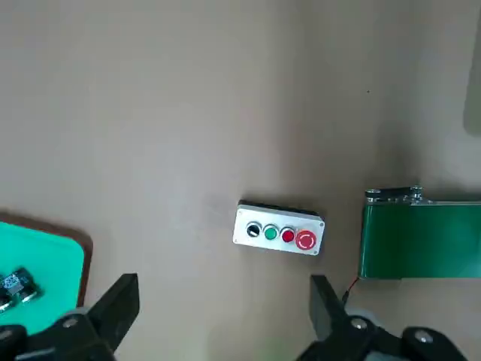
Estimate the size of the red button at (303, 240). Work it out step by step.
Actual size ≈ 3.8 cm
Edges: (295, 240), (316, 240)
Apparent size = 316 - 295 = 21 px
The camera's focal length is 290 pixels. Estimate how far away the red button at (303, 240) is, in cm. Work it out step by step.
Distance from the camera = focal length * actual size / apparent size = 290 * 3.8 / 21 = 52.5 cm
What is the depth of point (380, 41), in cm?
55.6
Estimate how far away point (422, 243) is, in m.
0.566
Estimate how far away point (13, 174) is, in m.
0.609
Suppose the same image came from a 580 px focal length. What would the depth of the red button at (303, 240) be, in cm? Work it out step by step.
Distance from the camera = focal length * actual size / apparent size = 580 * 3.8 / 21 = 105.0 cm
